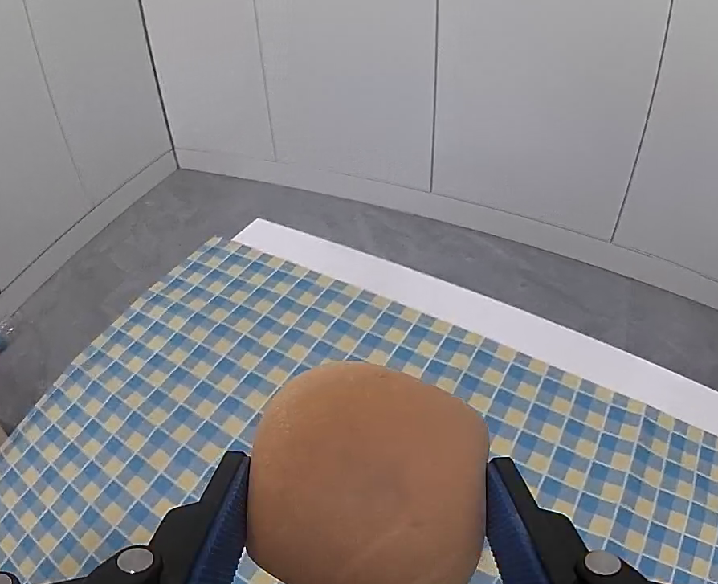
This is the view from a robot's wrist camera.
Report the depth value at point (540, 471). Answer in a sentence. The estimated depth of point (540, 471) from the camera is 31.0 cm.
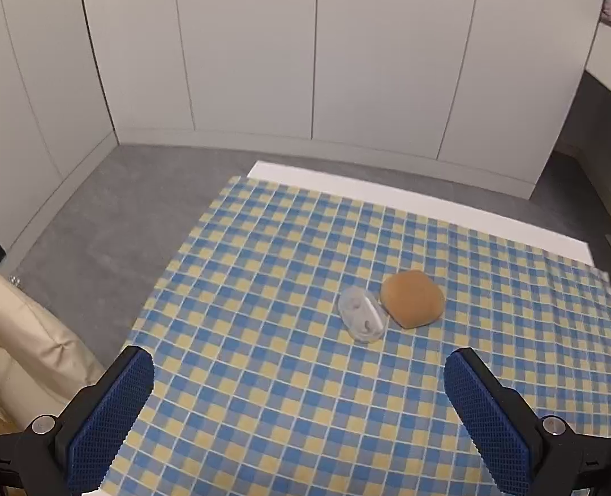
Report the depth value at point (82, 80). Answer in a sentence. The estimated depth of point (82, 80) from the camera is 105.0 cm.
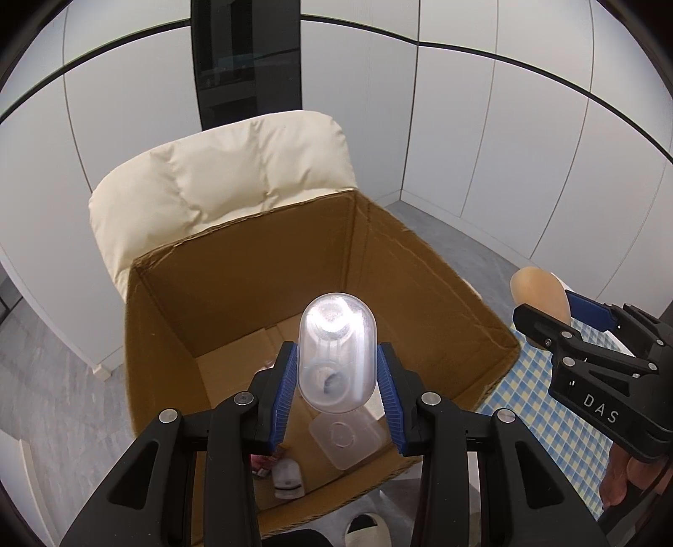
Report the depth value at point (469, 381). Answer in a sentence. The estimated depth of point (469, 381) from the camera is 24.7 cm.
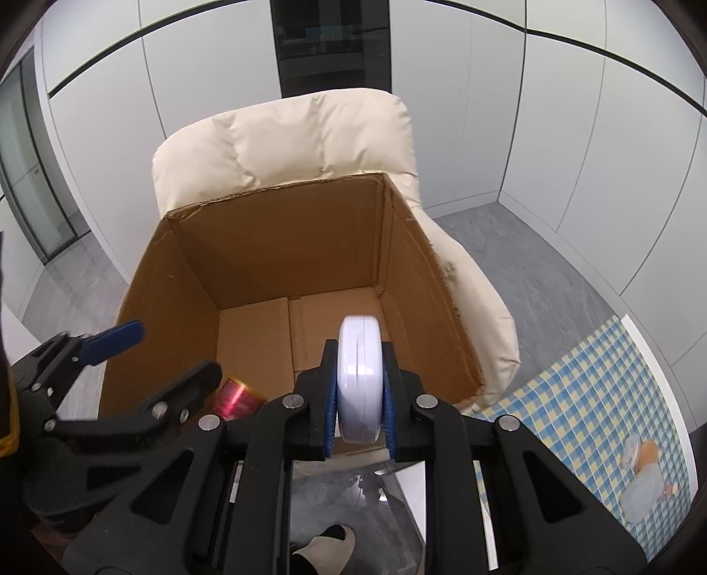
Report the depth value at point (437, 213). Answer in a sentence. The estimated depth of point (437, 213) from the camera is 130.5 cm.
